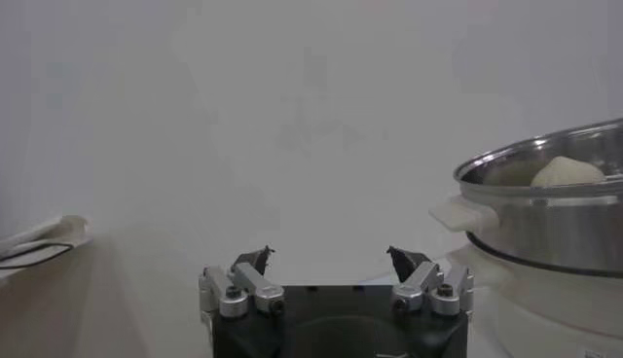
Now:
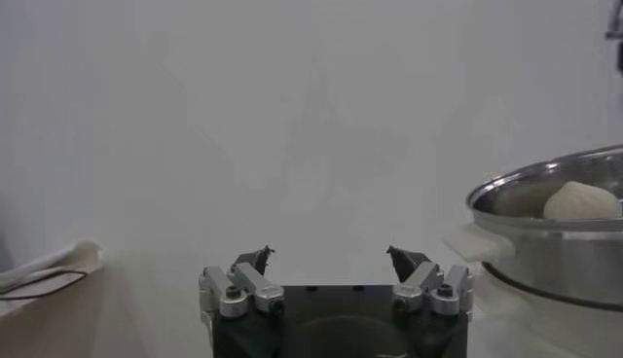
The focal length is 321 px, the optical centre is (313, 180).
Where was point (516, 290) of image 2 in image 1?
[500, 260]
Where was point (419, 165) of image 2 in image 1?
[410, 143]
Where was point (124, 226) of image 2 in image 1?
[111, 200]
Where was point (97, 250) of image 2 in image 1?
[84, 223]
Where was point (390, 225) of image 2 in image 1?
[380, 202]
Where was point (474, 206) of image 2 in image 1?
[462, 179]
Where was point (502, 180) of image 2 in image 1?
[491, 156]
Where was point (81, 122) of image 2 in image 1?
[64, 92]
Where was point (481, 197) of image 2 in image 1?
[469, 172]
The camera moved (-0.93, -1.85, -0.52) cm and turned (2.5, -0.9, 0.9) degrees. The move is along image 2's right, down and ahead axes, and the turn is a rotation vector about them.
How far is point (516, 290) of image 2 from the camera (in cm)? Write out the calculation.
In image 1: (500, 260)
Lens distortion: small
With the camera's turn undone = (500, 260) rotated by (-2.5, 0.9, -0.9) degrees = (510, 273)
Disparity in y = 273 − 290 = -17 px
Pixels from centre = 273 − 180 = 93 px
Depth = (focal length × move down − pixels from centre × move ahead) ÷ disparity = (321 × (-1.85) − 93 × (-0.52)) ÷ (-17) = (-593.85 − (-48.36)) ÷ (-17) = -545.49 ÷ (-17) = 32.1 cm
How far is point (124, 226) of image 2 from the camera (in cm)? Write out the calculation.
In image 1: (111, 200)
Lens distortion: small
With the camera's turn undone = (111, 200) rotated by (-2.5, 0.9, -0.9) degrees = (118, 217)
Disparity in y = 217 − 226 = -9 px, too small to triangulate
Estimated depth ≈ 63.0 cm
